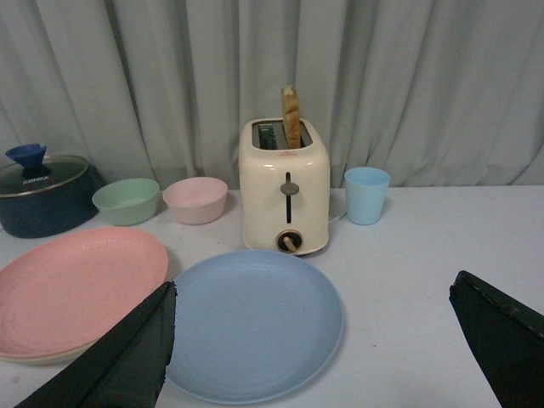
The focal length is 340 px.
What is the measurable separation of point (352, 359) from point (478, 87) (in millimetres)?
516

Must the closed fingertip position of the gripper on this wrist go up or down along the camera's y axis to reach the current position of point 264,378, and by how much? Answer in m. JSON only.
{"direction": "down", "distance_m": 0.155}

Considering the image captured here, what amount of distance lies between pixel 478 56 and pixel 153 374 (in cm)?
66.9

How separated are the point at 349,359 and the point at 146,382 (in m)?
0.335

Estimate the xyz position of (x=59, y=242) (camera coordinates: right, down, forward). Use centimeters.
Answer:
(-33.5, 5.4, 52.9)

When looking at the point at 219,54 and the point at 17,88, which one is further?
the point at 17,88

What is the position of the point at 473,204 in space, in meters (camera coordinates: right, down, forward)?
(0.393, -0.007, 0.658)

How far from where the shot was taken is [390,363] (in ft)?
1.207

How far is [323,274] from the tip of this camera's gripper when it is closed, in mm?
357

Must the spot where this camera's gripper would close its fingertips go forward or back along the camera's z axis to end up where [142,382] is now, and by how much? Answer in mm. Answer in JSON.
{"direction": "back", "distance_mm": 19}

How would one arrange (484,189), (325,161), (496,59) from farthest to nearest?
(484,189), (496,59), (325,161)

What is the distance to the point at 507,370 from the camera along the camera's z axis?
0.078 meters

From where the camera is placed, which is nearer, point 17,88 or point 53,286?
point 53,286

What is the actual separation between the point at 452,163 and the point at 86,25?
2.297ft

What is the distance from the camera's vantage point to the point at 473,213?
0.631 metres

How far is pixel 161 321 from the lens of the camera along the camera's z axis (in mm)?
90

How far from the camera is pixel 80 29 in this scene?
527mm

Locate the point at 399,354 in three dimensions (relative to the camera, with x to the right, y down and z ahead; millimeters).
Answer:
(142, 164, 378)

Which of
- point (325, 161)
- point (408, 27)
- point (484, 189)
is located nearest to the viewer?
point (325, 161)

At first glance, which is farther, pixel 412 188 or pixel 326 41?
pixel 412 188

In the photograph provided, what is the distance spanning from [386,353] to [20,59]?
0.712 m

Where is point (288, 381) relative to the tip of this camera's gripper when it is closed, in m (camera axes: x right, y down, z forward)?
(0.009, 0.155, 0.244)

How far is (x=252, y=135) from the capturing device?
0.537 metres

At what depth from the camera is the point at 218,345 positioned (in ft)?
1.269

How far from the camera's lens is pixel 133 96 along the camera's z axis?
0.614 metres

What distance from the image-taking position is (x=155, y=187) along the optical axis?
0.661 metres

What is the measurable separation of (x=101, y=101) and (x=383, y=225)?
547mm
